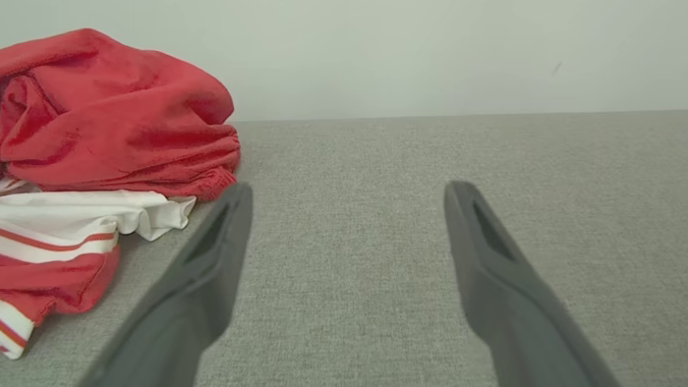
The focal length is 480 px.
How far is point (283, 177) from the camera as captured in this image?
37.0 cm

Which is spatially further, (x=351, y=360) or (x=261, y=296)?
(x=261, y=296)

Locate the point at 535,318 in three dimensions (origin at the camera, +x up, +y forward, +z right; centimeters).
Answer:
(-2.0, 7.4, 3.0)

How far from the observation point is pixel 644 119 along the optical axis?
45.7 cm

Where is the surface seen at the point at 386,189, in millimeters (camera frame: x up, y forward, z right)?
(3, 346, 32)

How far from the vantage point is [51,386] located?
0.742 feet

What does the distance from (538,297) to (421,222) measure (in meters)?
0.23

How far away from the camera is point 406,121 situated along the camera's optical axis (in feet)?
1.51

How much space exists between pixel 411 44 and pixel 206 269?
22.49 inches

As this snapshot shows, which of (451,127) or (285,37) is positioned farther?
(285,37)

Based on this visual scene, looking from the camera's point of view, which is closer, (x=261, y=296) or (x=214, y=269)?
(x=214, y=269)

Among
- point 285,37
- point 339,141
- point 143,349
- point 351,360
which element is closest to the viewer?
point 143,349

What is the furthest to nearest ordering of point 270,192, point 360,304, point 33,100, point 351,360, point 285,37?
point 285,37 → point 270,192 → point 33,100 → point 360,304 → point 351,360

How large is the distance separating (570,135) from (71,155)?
0.39m

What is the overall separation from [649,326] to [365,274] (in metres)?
0.15

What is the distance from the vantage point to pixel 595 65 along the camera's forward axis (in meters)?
0.62

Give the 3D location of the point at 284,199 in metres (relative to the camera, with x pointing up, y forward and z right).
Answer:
(-0.005, 0.339, -0.042)

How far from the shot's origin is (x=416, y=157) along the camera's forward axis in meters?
0.39

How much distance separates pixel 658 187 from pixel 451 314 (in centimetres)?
20.3

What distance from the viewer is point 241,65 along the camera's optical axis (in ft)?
2.03

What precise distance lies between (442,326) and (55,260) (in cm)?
21.1

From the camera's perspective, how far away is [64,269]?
9.97 inches

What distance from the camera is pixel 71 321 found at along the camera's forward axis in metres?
0.26
